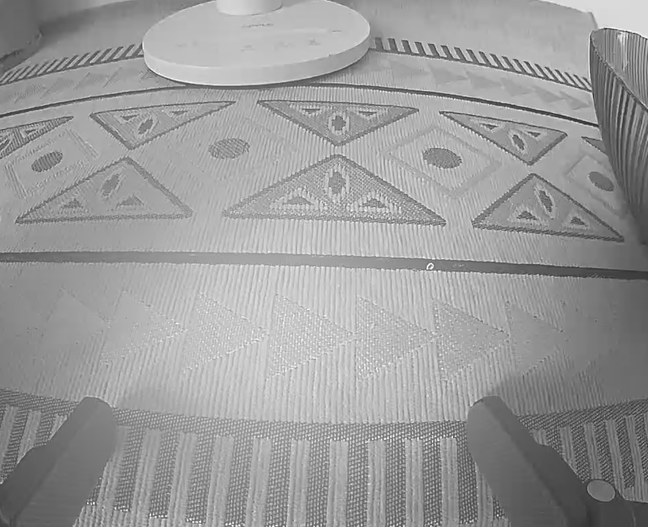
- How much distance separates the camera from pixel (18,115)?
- 0.209 m
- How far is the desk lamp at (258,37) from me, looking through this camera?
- 0.230 m
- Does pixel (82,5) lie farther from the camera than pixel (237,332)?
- yep
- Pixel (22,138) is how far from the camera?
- 0.191 m
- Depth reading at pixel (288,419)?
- 0.108 m
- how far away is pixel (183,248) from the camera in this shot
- 0.144 m
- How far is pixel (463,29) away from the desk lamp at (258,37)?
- 0.181 m
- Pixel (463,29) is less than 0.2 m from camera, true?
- nope
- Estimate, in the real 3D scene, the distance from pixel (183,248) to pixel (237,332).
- 0.041 m
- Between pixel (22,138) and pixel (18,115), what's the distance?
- 0.039 m
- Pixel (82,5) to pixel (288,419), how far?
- 0.417 m
